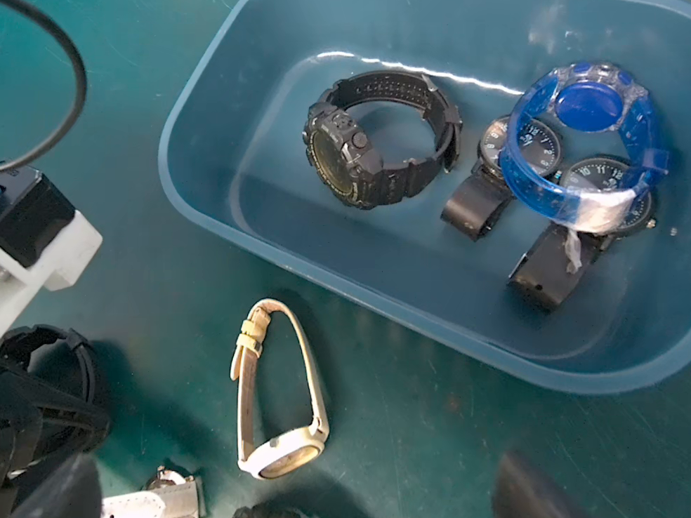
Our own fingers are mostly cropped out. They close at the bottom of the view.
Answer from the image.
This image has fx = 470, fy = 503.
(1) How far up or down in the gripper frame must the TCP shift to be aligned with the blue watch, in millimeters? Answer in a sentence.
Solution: Aligning the fingers with the blue watch, as seen in the wrist camera, takes a vertical move of 37 mm up.
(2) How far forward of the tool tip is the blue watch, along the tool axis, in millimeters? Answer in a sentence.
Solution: The remaining forward travel before the fingers are even with the blue watch is 170 mm.
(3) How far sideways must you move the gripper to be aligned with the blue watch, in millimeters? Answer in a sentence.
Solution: The side offset from the fingertips to the blue watch works out to 151 mm to the right.
